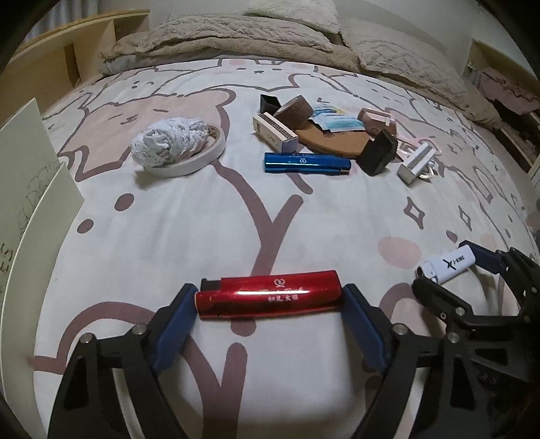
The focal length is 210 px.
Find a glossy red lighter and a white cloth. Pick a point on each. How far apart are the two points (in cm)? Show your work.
Glossy red lighter: at (280, 294), depth ≈ 10.4 cm
White cloth: at (169, 140), depth ≈ 14.6 cm
Gap across the image ≈ 13.9 cm
Depth gap = 14.6 − 10.4 = 4.2 cm
Total distance = √(gap across the image² + depth gap²) = √(13.9² + 4.2²) = 14.5 cm
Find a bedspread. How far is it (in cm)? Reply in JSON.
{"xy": [143, 235], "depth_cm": 12.9}
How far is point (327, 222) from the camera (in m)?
0.145
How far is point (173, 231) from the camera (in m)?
0.133
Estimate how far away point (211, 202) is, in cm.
15.1
